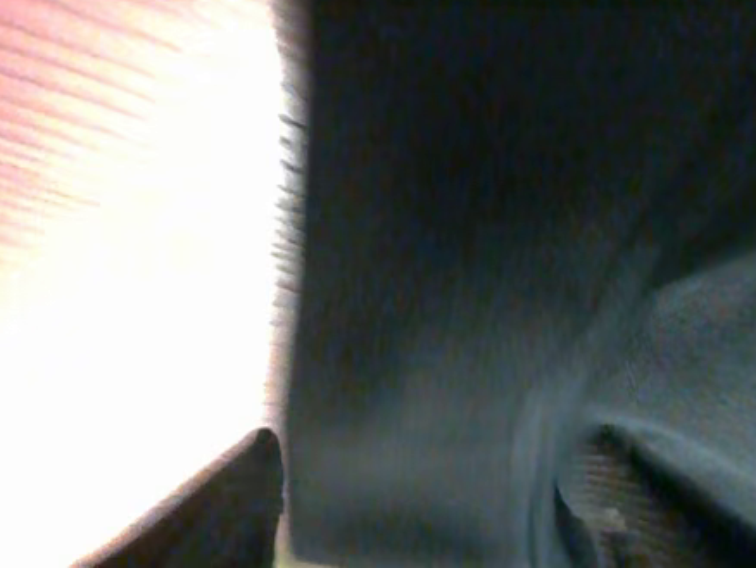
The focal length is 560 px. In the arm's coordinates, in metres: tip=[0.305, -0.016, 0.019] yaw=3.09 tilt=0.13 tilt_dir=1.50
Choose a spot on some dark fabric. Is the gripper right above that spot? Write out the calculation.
Dark fabric: at (644, 208)
Going straight down, the gripper lands at: (432, 335)
Offset right in the picture ≈ 0.039 m
Offset up in the picture ≈ 0.032 m
Picture right, in the arm's axes = (cos(yaw), sin(yaw)) = (cos(3.09), sin(3.09)) = (-0.999, 0.052)
Picture up, in the arm's axes = (-sin(yaw), cos(yaw)) = (-0.052, -0.999)
Move = offset right × picture right + offset up × picture up = 0.039 × (-0.999, 0.052) + 0.032 × (-0.052, -0.999) = (-0.041, -0.030) m
New position = tip + move = (0.305, -0.016) + (-0.041, -0.030) = (0.264, -0.046) m
Length of the move = √((-0.041)² + (-0.030)²) = 0.051 m
Lined up (within 0.02 m)? 0.051 ≥ 0.02, so no
